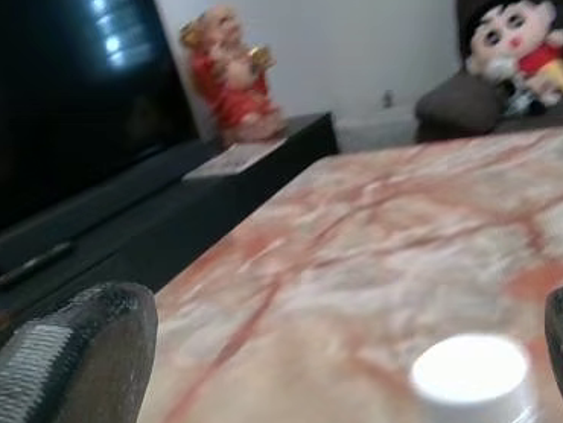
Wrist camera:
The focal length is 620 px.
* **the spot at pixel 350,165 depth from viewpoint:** 34.3 in.
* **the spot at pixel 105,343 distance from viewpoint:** 3.1 in.
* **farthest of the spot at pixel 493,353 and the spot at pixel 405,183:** The spot at pixel 405,183.
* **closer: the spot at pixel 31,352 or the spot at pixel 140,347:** The spot at pixel 31,352.
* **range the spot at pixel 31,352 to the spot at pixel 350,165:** 32.0 in.
